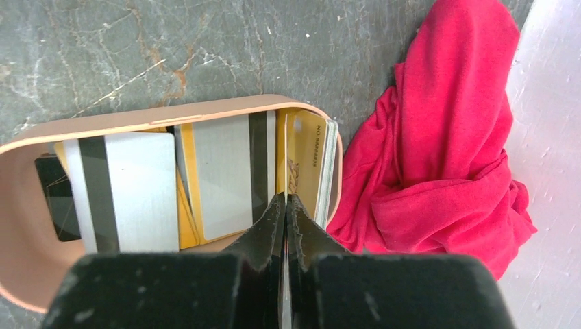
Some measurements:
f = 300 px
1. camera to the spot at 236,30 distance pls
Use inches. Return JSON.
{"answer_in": 7.1}
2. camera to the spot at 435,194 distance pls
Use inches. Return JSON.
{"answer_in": 7.5}
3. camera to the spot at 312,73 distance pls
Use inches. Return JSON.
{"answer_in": 8.2}
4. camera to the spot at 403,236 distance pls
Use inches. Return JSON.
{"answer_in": 8.1}
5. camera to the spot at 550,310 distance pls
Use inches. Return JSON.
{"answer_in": 10.7}
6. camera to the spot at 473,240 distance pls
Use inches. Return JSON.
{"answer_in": 7.5}
